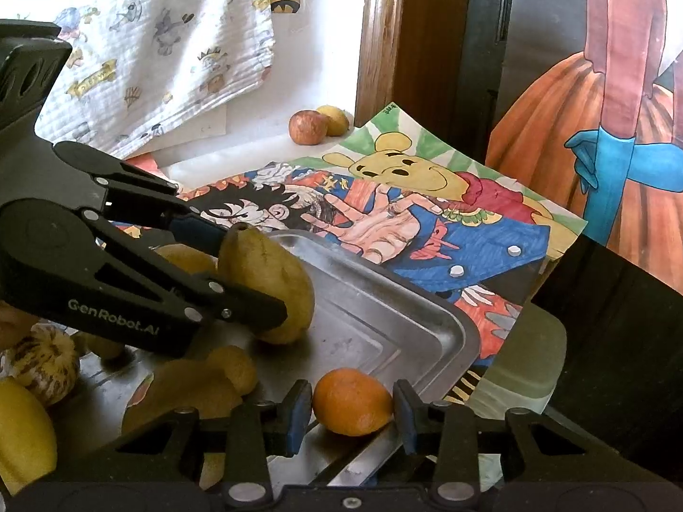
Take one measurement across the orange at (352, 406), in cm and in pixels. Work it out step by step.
Real size: about 2.8 cm
Endpoints: (352, 368), (352, 436)
Size in pixels = 436 - 368 = 68 px
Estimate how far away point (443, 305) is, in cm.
23.1
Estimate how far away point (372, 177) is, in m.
0.439
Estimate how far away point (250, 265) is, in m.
0.178
